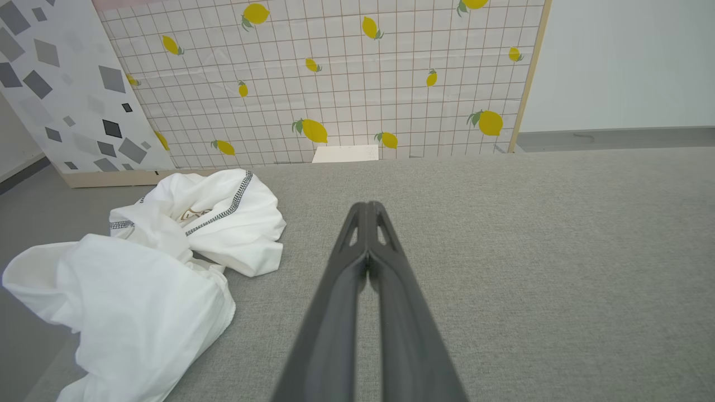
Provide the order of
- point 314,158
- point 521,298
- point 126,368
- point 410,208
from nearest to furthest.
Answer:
point 126,368, point 521,298, point 410,208, point 314,158

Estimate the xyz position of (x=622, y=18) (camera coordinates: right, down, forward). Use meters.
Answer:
(0.894, -0.573, 0.859)

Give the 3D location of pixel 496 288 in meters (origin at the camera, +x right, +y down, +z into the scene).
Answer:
(0.123, 0.087, 0.235)

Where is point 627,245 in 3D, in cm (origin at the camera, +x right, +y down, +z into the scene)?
(26.8, 5.6, 25.7)

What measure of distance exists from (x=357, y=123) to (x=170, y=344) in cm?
82.2

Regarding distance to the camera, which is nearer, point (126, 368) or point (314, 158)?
point (126, 368)

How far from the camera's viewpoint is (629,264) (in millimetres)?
240

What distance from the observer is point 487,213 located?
12.33 inches

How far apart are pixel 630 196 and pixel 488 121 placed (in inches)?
24.96

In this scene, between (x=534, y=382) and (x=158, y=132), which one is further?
(x=158, y=132)

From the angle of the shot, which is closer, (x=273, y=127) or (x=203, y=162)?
(x=273, y=127)

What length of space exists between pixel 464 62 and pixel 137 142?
3.840ft

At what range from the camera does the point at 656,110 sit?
1.03 meters

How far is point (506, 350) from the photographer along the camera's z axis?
197mm

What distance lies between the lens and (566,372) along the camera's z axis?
18.1cm

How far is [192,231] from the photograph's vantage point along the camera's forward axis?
0.949 ft

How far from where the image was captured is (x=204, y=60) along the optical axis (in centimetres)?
82.0

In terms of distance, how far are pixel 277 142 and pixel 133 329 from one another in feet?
2.79

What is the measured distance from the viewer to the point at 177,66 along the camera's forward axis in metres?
0.83

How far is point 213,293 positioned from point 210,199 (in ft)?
0.46

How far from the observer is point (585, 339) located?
0.643ft

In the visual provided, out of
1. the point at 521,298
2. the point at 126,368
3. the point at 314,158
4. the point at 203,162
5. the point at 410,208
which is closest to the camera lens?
the point at 126,368

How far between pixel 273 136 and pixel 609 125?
1.33 m
